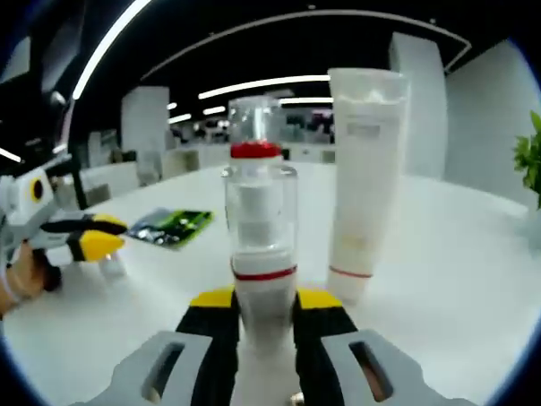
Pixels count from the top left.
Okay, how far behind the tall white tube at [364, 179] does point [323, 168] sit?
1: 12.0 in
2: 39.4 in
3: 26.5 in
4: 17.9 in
3

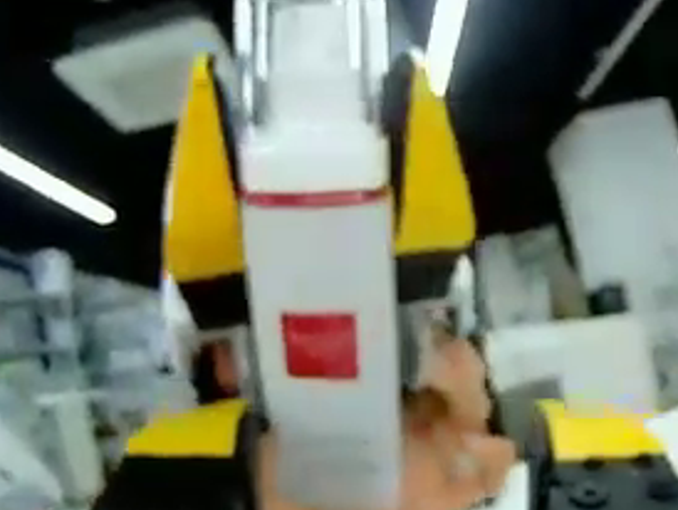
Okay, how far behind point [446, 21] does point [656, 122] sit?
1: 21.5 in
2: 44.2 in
2

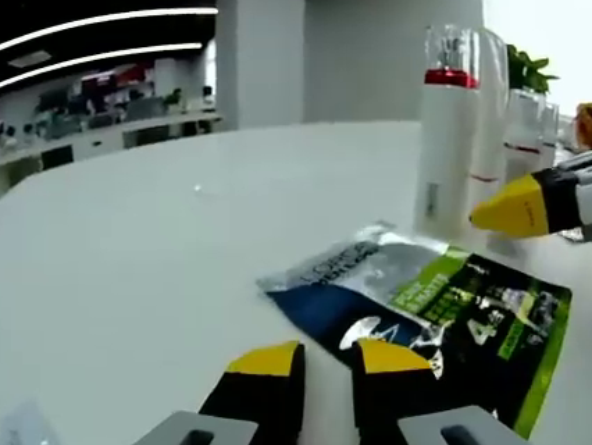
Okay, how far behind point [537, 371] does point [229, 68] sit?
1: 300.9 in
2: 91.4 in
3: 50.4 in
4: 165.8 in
2

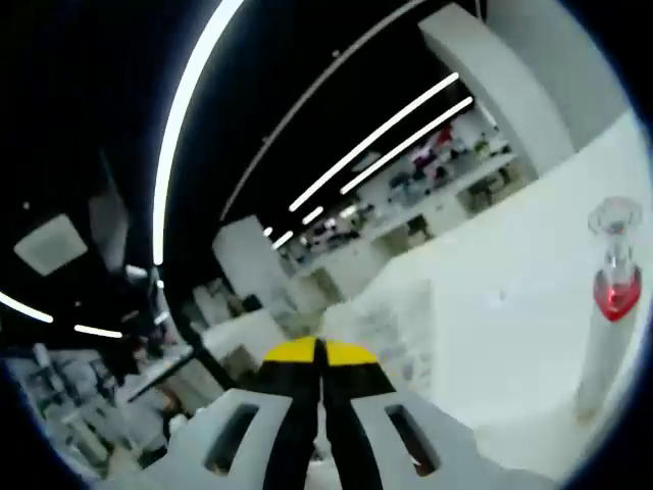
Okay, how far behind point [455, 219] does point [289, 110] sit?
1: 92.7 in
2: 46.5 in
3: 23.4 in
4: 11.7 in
3

